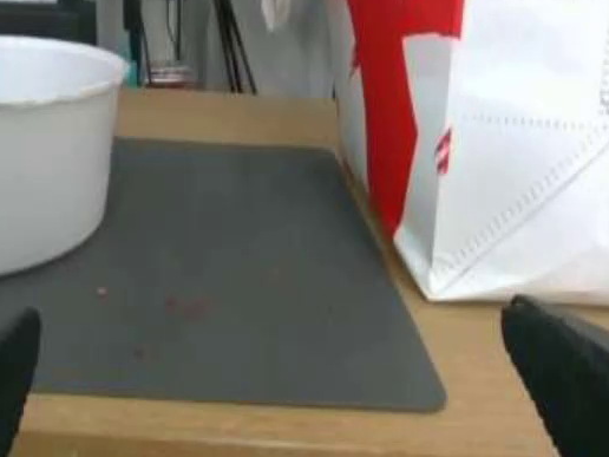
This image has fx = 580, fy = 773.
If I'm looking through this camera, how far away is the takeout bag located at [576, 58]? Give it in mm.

I'd say 374 millimeters.

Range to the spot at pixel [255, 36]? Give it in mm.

The depth is 3271 millimeters.

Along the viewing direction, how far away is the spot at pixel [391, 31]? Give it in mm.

Around 398 millimeters.

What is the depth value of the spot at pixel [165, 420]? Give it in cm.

Somewhere near 26.8 centimeters.

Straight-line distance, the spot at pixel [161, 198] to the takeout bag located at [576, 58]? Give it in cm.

Roughly 32.3 centimeters.

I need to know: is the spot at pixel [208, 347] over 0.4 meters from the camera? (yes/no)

no

